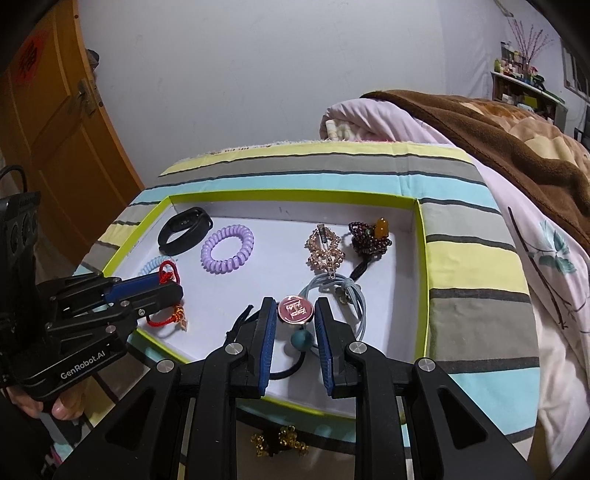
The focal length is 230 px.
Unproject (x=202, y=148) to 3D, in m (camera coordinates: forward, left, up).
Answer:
(1.131, 0.517, 0.567)

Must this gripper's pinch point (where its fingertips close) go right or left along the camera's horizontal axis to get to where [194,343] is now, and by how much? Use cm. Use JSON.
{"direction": "left", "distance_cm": 7.3}

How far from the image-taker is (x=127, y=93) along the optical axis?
0.763m

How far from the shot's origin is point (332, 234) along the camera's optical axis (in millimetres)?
181

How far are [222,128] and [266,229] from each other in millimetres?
1136

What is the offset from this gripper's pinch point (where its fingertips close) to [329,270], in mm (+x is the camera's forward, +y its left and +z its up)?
(28, -24, 21)

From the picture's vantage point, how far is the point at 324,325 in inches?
3.73

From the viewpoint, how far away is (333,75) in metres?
0.971

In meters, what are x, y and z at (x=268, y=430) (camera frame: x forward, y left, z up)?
(0.098, 0.014, -0.104)

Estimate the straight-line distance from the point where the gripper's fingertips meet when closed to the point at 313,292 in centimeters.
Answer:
2.9

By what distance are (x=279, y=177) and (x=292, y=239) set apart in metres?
0.120

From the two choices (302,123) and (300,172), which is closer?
(300,172)

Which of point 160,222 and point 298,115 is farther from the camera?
point 298,115

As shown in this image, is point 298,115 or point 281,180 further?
point 298,115

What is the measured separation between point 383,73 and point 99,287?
1531 millimetres

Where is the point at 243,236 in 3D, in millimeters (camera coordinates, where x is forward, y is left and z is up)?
(202, 46, 10)

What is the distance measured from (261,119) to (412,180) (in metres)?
1.120

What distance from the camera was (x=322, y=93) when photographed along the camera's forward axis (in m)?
1.043

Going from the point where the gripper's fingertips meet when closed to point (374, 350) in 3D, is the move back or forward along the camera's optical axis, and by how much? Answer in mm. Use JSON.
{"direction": "back", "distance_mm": 54}

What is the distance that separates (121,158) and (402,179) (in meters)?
1.054

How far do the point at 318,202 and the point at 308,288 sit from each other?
7.7 cm

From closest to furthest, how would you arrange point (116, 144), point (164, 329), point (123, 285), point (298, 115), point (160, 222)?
point (123, 285), point (164, 329), point (160, 222), point (116, 144), point (298, 115)

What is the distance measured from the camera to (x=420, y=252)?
0.127 meters

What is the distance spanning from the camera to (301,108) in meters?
1.088

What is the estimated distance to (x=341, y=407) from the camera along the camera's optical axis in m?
0.100

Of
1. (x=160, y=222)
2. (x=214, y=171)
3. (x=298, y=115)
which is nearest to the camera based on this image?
(x=160, y=222)

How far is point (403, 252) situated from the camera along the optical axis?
6.25 inches
